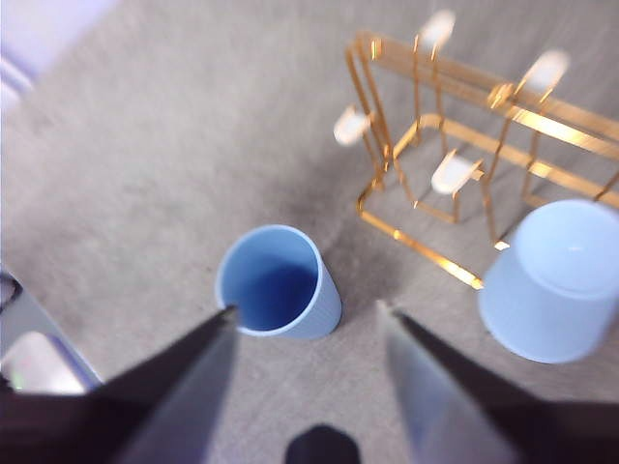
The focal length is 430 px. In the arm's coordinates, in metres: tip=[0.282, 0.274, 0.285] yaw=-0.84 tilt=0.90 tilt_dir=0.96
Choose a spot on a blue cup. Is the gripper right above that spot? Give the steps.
Blue cup: at (548, 295)
Going straight down, the gripper lands at: (401, 409)
Gap right in the image ≈ 0.094 m
Gap up in the image ≈ 0.039 m
Image right, in the arm's axes = (cos(yaw), sin(yaw)) = (cos(-0.84), sin(-0.84)) = (0.667, -0.745)
Image up, in the arm's axes = (-sin(yaw), cos(yaw)) = (0.745, 0.667)
Move = gap right × image right + gap up × image up = 0.094 × (0.667, -0.745) + 0.039 × (0.745, 0.667) = (0.092, -0.044) m
New position = tip + move = (0.282, 0.274) + (0.092, -0.044) = (0.374, 0.230) m
Length of the move = √(0.092² + (-0.044)²) = 0.102 m
Lined up (within 0.02 m)? 0.102 ≥ 0.02, so no
